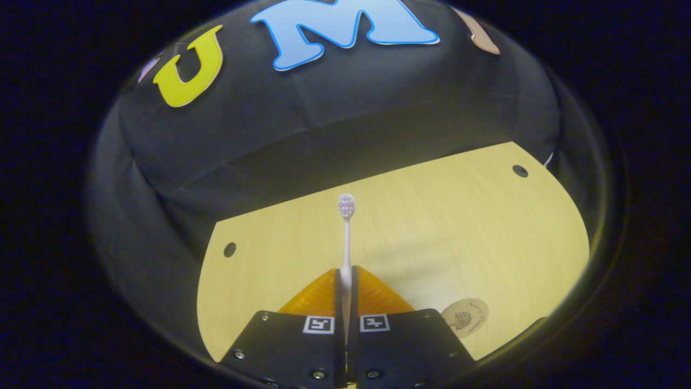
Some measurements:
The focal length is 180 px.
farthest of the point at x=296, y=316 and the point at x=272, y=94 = point at x=272, y=94
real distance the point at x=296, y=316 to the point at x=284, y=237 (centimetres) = 33.6
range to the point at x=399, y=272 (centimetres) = 25.5
